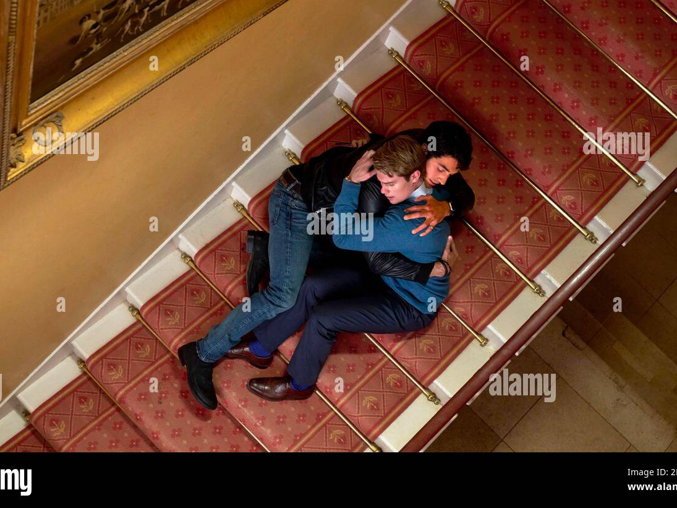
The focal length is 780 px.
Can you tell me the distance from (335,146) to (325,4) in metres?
0.68

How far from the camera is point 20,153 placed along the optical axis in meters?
2.28

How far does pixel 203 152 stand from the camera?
12.5 feet

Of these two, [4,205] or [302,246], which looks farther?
[302,246]

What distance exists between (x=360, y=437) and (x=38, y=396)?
1.66 metres

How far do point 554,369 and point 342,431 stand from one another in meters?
2.16

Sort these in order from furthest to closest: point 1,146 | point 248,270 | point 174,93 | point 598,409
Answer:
point 598,409 → point 248,270 → point 174,93 → point 1,146

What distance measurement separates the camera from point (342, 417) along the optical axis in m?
3.86

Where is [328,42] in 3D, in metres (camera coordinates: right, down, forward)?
(-0.05, -1.09, 4.02)

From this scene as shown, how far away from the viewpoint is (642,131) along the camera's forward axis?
4.04 meters

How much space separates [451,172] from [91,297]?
6.27ft

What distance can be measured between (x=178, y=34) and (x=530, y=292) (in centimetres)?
222

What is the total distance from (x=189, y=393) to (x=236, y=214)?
0.97 metres

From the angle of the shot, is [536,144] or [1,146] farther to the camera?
[536,144]

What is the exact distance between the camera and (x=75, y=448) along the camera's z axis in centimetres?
395

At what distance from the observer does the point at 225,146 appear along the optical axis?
395cm

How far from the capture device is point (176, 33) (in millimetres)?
2642

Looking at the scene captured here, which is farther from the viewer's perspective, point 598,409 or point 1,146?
point 598,409

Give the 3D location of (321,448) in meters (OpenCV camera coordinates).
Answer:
(-0.08, 0.96, 3.84)

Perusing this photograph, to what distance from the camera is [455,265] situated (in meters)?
3.97

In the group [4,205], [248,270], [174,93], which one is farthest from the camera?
[248,270]

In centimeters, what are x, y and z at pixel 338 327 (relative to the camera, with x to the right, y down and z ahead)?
(0, 34, 362)

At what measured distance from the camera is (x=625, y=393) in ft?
17.7
